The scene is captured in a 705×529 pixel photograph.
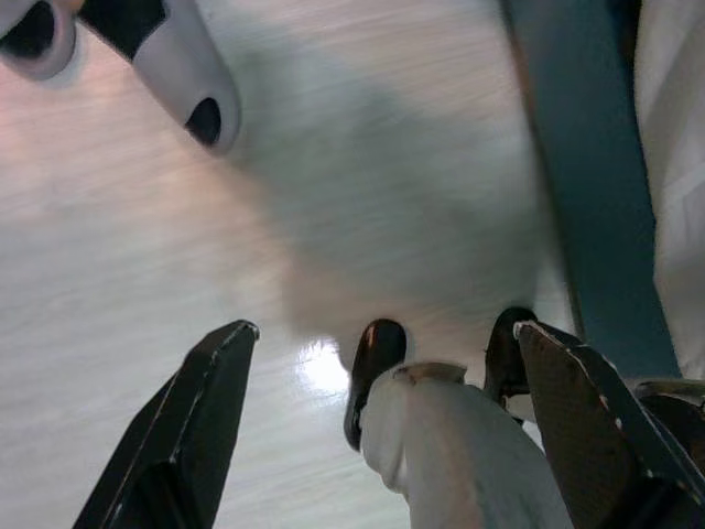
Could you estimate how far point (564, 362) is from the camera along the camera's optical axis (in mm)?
89

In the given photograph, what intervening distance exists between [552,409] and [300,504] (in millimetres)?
657

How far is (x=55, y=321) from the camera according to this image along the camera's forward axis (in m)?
0.649

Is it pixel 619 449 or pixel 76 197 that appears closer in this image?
pixel 619 449

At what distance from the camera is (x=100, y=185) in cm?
66.5

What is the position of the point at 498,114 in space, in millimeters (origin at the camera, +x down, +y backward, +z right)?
(-240, -714, 235)

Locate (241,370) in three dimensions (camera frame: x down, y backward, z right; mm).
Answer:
(25, -104, -26)

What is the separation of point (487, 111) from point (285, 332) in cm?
47.0

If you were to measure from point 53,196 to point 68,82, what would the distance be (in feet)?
0.568

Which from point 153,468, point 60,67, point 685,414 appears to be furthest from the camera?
point 60,67

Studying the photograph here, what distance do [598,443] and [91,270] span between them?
720mm

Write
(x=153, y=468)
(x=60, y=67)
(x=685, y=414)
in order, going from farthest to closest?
1. (x=60, y=67)
2. (x=685, y=414)
3. (x=153, y=468)

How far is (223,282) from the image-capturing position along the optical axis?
26.19 inches

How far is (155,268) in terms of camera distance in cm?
66.2

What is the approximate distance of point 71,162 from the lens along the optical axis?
2.179 ft

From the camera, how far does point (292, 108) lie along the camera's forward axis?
68.4 centimetres

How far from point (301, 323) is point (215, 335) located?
0.586 meters

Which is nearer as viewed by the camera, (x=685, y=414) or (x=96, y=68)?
(x=685, y=414)

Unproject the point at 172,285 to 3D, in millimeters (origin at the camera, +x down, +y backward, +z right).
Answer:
(33, -663, -267)

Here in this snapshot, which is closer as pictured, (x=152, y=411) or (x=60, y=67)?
(x=152, y=411)

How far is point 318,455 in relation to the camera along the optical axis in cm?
65.5

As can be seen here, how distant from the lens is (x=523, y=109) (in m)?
0.717

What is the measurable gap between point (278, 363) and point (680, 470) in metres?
0.624
